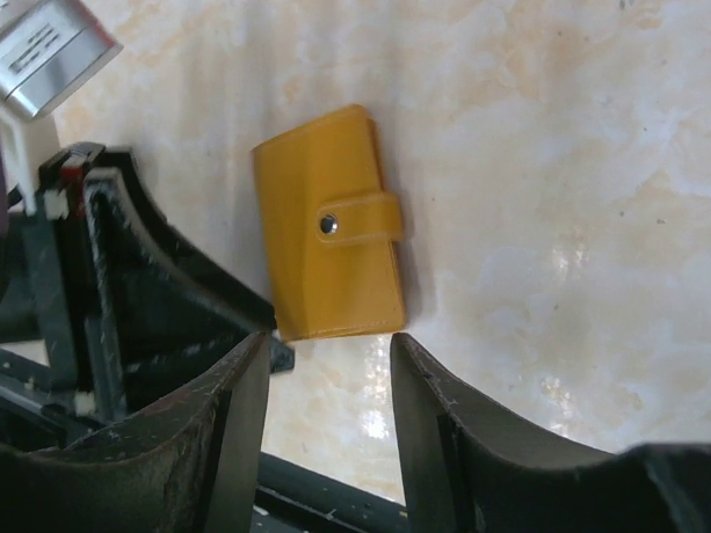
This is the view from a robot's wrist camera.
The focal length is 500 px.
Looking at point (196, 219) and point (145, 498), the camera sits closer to point (145, 498).
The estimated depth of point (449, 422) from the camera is 8.3 centimeters.
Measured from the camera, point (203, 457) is 7.3 centimeters away.
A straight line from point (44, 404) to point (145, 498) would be 48.0 centimeters long.
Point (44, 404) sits 44.2 centimeters from the camera.
